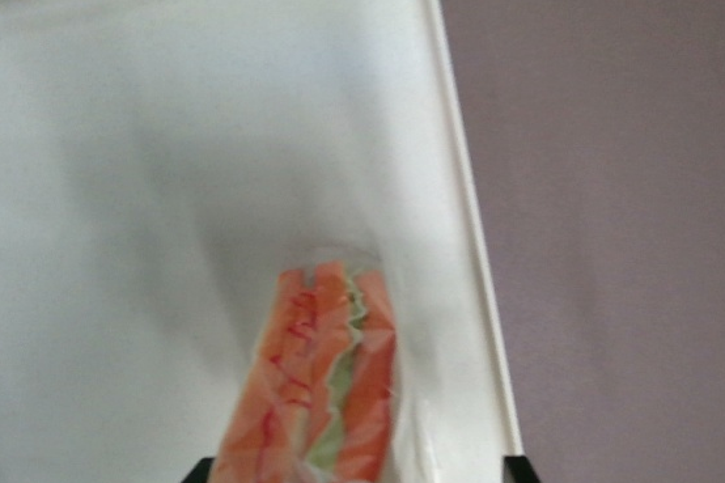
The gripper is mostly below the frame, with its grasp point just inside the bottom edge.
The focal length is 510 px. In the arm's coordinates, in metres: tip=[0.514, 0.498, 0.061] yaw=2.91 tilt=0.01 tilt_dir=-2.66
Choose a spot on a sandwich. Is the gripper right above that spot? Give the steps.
Sandwich: at (323, 395)
Where the gripper would land: (369, 464)
Offset right in the image ≈ -0.011 m
Offset up in the image ≈ 0.026 m
Image right, in the arm's axes = (cos(yaw), sin(yaw)) = (cos(2.91), sin(2.91)) = (-0.973, 0.230)
Image up, in the arm's axes = (-sin(yaw), cos(yaw)) = (-0.230, -0.973)
Move = offset right × image right + offset up × image up = -0.011 × (-0.973, 0.230) + 0.026 × (-0.230, -0.973) = (0.005, -0.028) m
New position = tip + move = (0.514, 0.498) + (0.005, -0.028) = (0.519, 0.470) m
Distance to move = √(0.005² + (-0.028)²) = 0.028 m
Lined up (within 0.02 m)? 0.028 ≥ 0.02, so no
